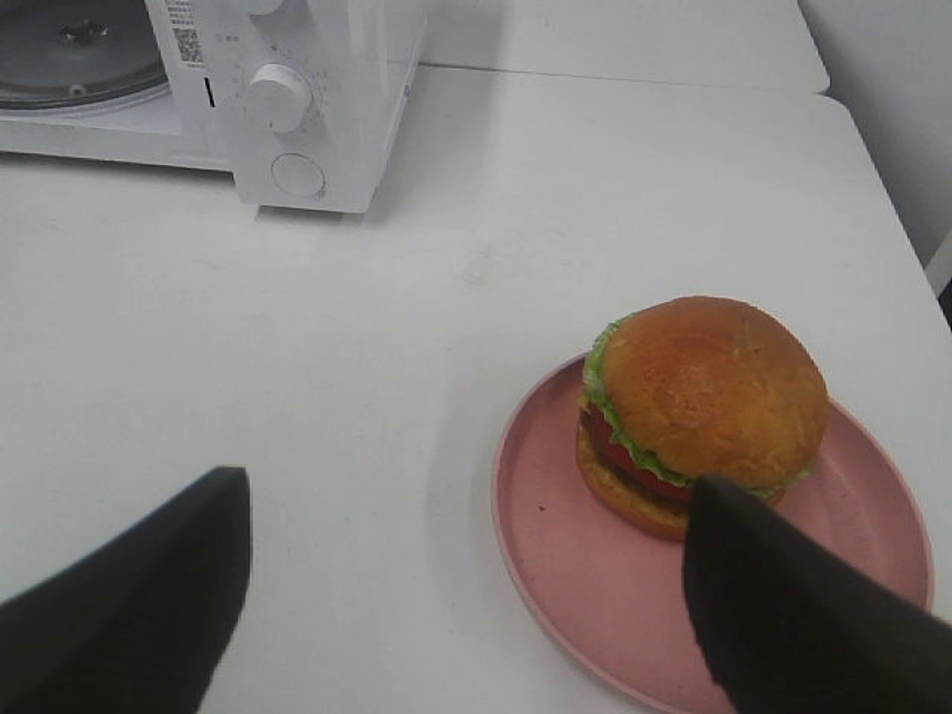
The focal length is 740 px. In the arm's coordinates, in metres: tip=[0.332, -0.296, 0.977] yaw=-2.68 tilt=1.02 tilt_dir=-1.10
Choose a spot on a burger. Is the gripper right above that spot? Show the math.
Burger: pixel (707, 393)
Where the gripper would land: below the picture
Error right in the picture ≈ 0.102 m
Error up in the picture ≈ 0.125 m
Picture right, in the arm's axes = (cos(yaw), sin(yaw)) = (cos(-2.68), sin(-2.68)) = (-0.895, -0.445)
Picture up, in the arm's axes = (-sin(yaw), cos(yaw)) = (0.445, -0.895)
Move = error right · picture right + error up · picture up = 0.102 · (-0.895, -0.445) + 0.125 · (0.445, -0.895) = (-0.036, -0.157) m
Target = tip + move = (0.332, -0.296) + (-0.036, -0.157) = (0.296, -0.453) m
Distance to move = √((-0.036)² + (-0.157)²) = 0.161 m
Lined up (within 0.02 m)? 0.161 ≥ 0.02, so no
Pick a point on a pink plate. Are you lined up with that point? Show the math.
Pink plate: pixel (595, 565)
Where the gripper would land: below the picture
Error right in the picture ≈ 0.061 m
Error up in the picture ≈ 0.080 m
Picture right, in the arm's axes = (cos(yaw), sin(yaw)) = (cos(-2.68), sin(-2.68)) = (-0.895, -0.445)
Picture up, in the arm's axes = (-sin(yaw), cos(yaw)) = (0.445, -0.895)
Move = error right · picture right + error up · picture up = 0.061 · (-0.895, -0.445) + 0.080 · (0.445, -0.895) = (-0.019, -0.099) m
Target = tip + move = (0.332, -0.296) + (-0.019, -0.099) = (0.313, -0.395) m
Distance to move = √((-0.019)² + (-0.099)²) = 0.101 m
Lined up (within 0.02 m)? 0.101 ≥ 0.02, so no
